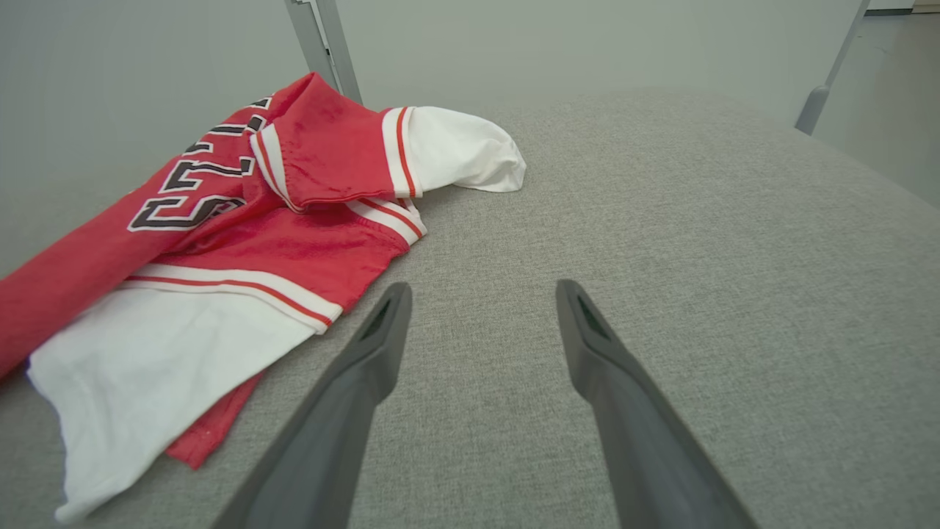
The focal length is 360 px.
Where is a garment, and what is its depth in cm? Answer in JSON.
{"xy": [246, 247], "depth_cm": 21.4}
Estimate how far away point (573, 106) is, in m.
0.387
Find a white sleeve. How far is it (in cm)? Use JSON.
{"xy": [461, 151], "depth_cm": 26.3}
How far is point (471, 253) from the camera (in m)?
0.218
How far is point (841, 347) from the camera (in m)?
0.162
